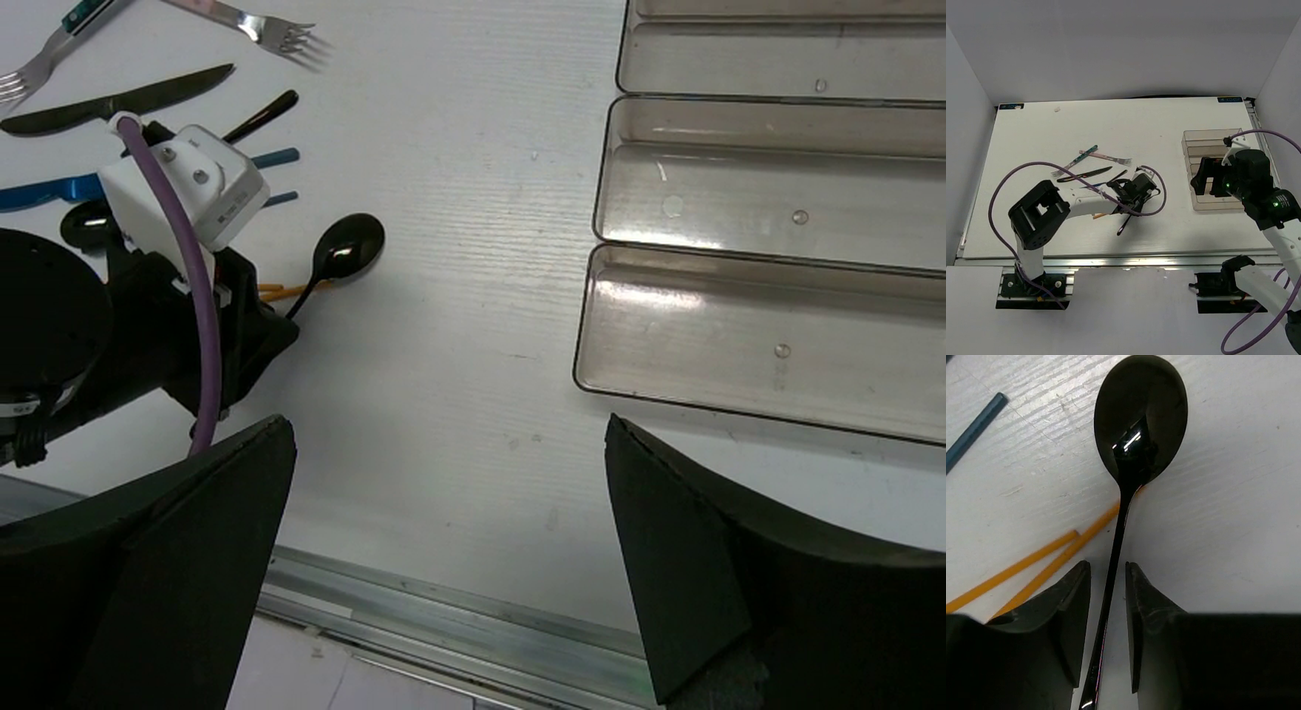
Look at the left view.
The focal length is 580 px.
Q: What's the range from the camera to the spoon seen at (351, 242)? Reply in plain English.
A: Looks like 391 millimetres.
Q: Distance the end effector must still advance to draw even with the metal rail seen at (489, 629)? Reply in plain English.
A: Approximately 20 millimetres.
Q: Does the spoon seen at (351, 242) appear on the left or right relative to the tool tip? Reply in plain English.
A: Left, I think.
Q: By how much, and which way, is the metal rail seen at (489, 629) off to the side of the gripper? Reply in plain English.
A: Close to 16 millimetres to the right.
